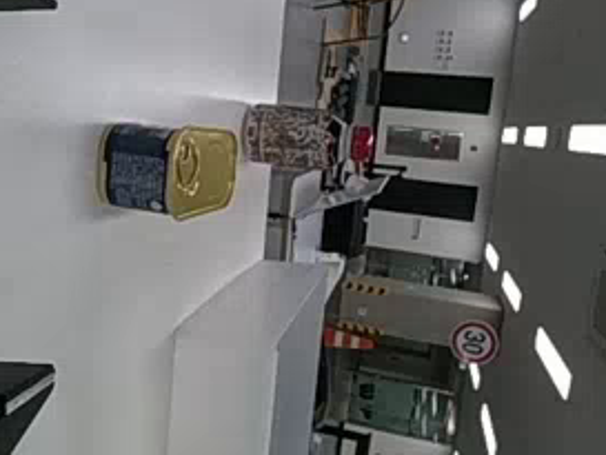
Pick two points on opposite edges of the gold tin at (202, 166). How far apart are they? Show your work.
Actual span: about 5.6 cm
Edge pixels: (202, 129), (202, 214)
Apparent span = 214 - 129 = 85 px
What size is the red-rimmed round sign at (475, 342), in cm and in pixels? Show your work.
Actual span: about 43.5 cm
Edge pixels: (451, 342), (498, 342)
Apparent span = 498 - 451 = 47 px
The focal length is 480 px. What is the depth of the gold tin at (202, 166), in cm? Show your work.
Depth = focal length * actual span / apparent span = 480 * 5.6 / 85 = 31.6 cm
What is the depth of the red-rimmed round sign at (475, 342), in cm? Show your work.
Depth = focal length * actual span / apparent span = 480 * 43.5 / 47 = 444.3 cm
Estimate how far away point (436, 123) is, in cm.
820.4
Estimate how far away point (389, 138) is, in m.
8.515
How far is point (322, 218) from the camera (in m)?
1.576
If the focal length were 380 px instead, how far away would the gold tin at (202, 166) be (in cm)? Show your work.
Depth = focal length * actual span / apparent span = 380 * 5.6 / 85 = 25.0 cm
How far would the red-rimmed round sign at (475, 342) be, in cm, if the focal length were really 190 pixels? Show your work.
Depth = focal length * actual span / apparent span = 190 * 43.5 / 47 = 175.9 cm
